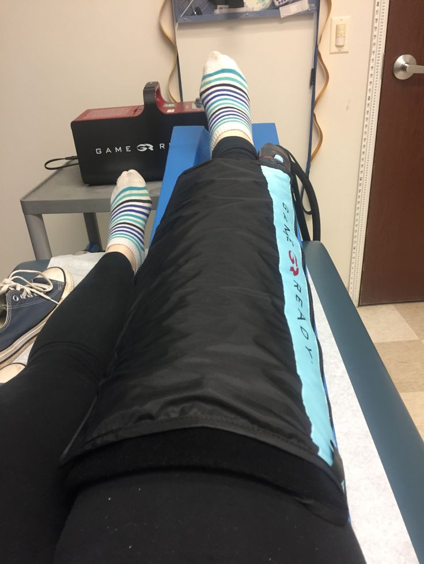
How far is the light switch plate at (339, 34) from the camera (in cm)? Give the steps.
Opposite edges: (340, 16), (338, 53)
Real size ~ 10.4 cm
Apparent size = sqrt((340 - 338)**2 + (53 - 16)**2) = 37 px
Focal length ~ 420 px
Depth = focal length * real size / apparent size = 420 * 10.4 / 37 = 118.1 cm
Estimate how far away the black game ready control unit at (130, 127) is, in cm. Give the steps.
Opposite edges: (70, 126), (207, 126)
Real size ~ 35.3 cm
Apparent size = 207 - 70 = 137 px
Depth = focal length * real size / apparent size = 420 * 35.3 / 137 = 108.2 cm
